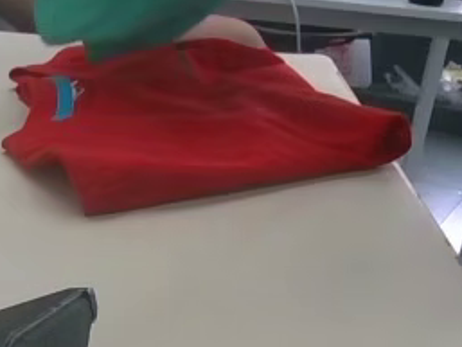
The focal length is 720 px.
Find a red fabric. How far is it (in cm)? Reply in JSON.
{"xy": [198, 117], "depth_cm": 42.4}
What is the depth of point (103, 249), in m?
0.320
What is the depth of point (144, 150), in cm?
38.4
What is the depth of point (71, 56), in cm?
52.0
